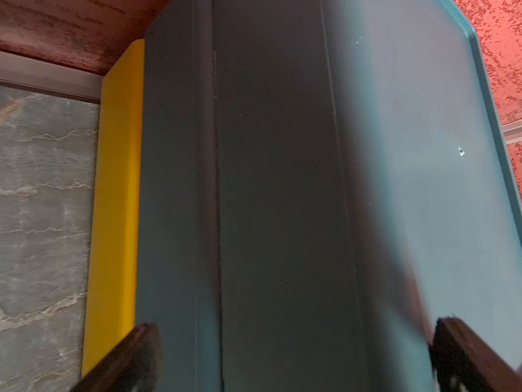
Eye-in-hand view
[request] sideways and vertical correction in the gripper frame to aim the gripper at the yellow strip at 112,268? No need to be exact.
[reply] Shift 10 centimetres left and 6 centimetres down.
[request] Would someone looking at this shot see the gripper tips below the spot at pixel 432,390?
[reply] No.
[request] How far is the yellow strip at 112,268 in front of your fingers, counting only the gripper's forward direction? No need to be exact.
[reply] 8 centimetres from the fingertips.
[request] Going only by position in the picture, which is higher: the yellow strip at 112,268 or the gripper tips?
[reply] In the picture, the yellow strip at 112,268 appears higher than the gripper tips.
